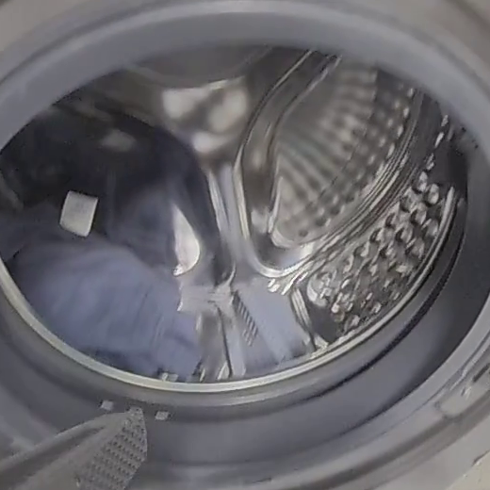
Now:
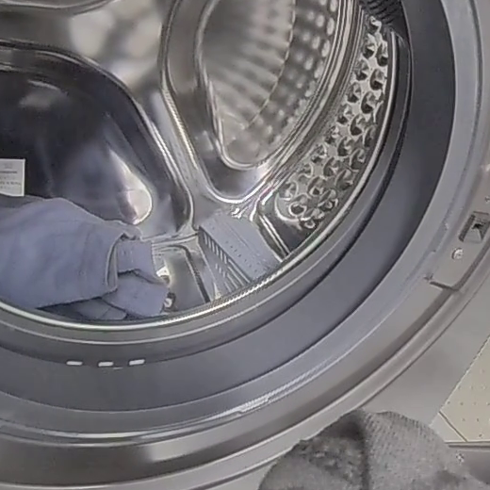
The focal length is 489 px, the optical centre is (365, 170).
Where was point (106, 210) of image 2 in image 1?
[154, 255]
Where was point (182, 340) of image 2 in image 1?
[206, 408]
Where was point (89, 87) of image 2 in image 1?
[166, 145]
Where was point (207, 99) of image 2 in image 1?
[272, 179]
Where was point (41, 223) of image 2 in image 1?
[104, 272]
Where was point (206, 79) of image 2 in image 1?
[275, 160]
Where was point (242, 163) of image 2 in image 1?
[288, 241]
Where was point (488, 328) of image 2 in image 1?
[477, 454]
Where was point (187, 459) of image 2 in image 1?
out of view
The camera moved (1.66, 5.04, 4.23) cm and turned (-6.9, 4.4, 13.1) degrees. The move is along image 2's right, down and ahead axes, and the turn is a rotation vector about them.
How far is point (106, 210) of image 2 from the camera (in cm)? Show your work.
In image 1: (154, 255)
Lens distortion: too large to triangulate
Depth ≈ 52.6 cm
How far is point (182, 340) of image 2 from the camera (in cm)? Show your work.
In image 1: (206, 408)
Lens distortion: too large to triangulate
Depth ≈ 31.4 cm
